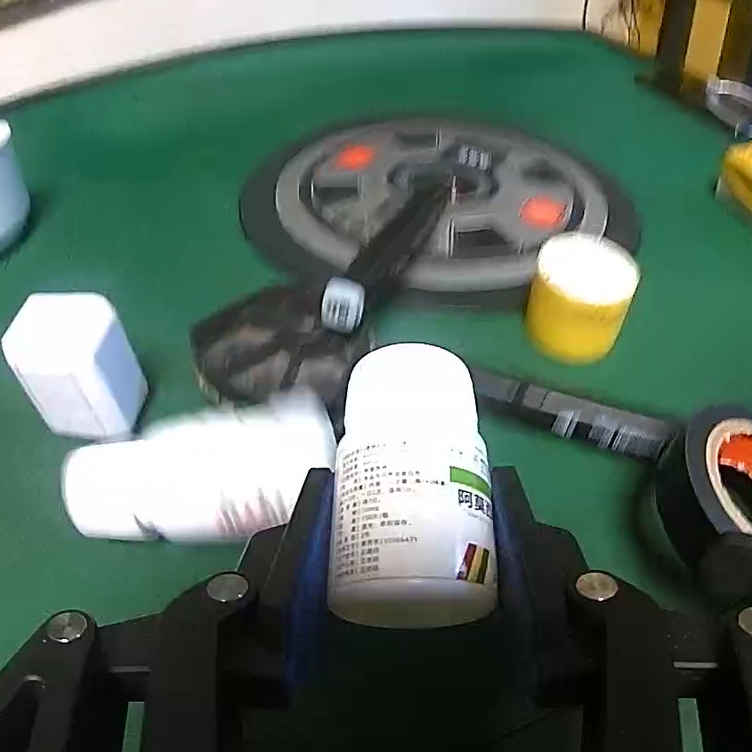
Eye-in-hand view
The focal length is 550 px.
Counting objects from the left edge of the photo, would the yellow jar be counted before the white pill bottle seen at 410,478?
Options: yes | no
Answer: no
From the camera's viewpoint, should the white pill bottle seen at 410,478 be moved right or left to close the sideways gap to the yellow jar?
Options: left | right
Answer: right
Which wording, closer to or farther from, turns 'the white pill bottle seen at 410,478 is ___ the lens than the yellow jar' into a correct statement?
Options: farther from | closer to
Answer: closer to
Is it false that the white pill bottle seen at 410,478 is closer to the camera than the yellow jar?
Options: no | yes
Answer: no
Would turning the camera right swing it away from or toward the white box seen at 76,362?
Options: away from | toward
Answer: away from
